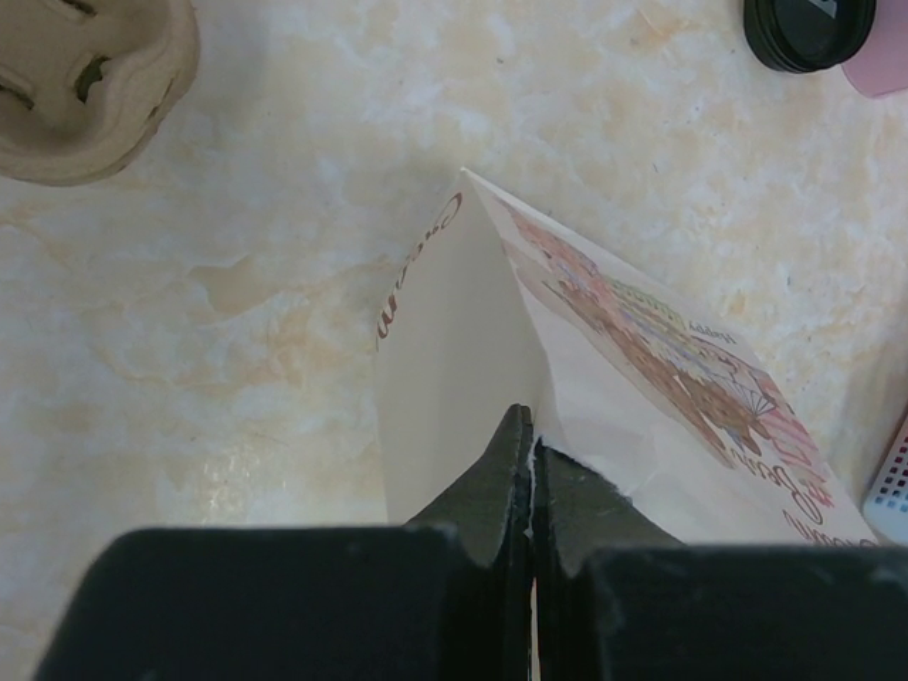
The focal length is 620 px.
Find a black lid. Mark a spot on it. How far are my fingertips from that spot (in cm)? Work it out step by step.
Where the fingertips would meet: pixel (533, 420), depth: about 14.9 cm
Black lid: pixel (805, 34), depth: about 43.9 cm
Ahead = object depth - fingertip depth = 43.9 - 14.9 = 29.0 cm
Right of the fingertips: about 19.6 cm
Down from the fingertips: about -24.1 cm
Total distance = sqrt(ahead^2 + right^2 + down^2) = sqrt(29.0^2 + 19.6^2 + (-24.1)^2) = 42.5 cm
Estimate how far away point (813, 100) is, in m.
0.485
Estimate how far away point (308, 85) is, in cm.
32.3
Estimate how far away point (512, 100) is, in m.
0.375
